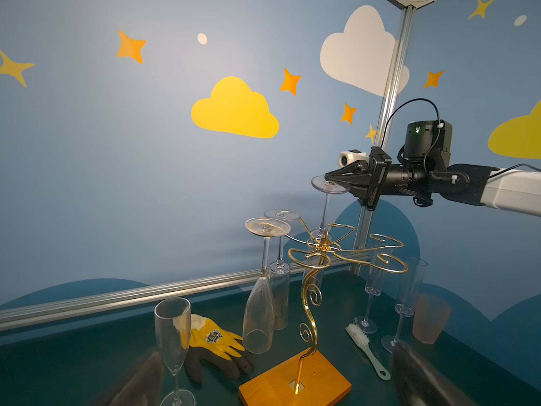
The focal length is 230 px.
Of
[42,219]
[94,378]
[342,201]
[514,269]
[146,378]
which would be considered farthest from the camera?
[342,201]

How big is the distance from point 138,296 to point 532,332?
1.019m

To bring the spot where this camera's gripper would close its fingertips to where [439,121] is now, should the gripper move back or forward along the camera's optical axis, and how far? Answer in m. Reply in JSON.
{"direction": "forward", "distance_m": 0.307}

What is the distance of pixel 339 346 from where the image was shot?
571mm

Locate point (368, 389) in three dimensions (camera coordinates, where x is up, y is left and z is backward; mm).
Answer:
(-385, -217, -464)

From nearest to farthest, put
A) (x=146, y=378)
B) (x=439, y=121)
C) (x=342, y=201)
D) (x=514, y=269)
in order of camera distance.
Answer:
(x=146, y=378), (x=439, y=121), (x=514, y=269), (x=342, y=201)

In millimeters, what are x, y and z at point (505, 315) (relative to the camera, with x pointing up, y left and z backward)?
(-287, -650, -588)

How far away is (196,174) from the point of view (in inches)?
24.46

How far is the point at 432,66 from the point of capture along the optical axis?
779 millimetres

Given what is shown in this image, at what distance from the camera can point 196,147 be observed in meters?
0.609

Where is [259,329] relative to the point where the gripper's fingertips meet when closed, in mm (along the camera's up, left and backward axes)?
(-140, 19, -279)

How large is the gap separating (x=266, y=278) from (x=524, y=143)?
0.735 m

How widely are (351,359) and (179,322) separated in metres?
0.442

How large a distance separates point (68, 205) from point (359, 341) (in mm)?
765

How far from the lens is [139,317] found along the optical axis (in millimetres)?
608

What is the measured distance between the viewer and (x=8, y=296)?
48.5cm

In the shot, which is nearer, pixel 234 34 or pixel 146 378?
pixel 146 378

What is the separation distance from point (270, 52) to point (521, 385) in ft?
3.322

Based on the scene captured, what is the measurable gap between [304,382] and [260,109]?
0.641m

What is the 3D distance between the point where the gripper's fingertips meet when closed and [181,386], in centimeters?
48.3

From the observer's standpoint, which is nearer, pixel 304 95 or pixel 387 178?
pixel 387 178

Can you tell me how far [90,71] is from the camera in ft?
1.600

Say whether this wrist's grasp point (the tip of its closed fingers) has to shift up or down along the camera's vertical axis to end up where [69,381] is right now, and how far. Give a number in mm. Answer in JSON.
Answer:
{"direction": "down", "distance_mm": 270}

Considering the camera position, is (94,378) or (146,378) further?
(94,378)

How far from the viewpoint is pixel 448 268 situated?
71.3cm

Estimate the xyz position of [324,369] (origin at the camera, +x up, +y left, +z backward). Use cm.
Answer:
(-34.9, -12.1, -47.6)

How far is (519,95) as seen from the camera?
0.600 meters
